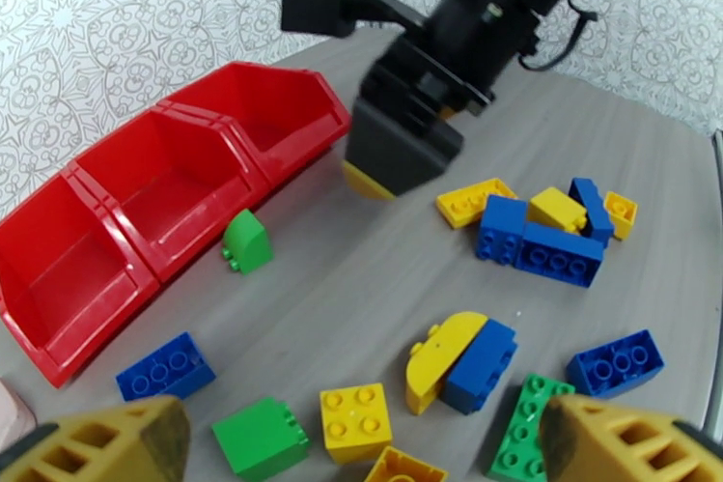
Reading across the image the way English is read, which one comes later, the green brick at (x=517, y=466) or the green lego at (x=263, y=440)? the green brick
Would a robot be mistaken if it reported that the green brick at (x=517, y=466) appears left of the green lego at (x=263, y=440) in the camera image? yes
